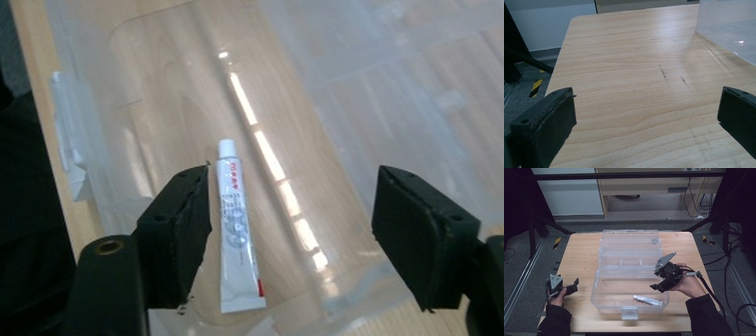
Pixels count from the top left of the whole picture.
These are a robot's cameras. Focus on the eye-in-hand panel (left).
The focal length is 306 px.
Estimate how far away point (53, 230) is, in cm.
25.4
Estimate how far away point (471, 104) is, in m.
0.29
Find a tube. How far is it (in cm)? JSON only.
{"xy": [234, 231], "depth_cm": 24.2}
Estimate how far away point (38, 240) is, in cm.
24.8
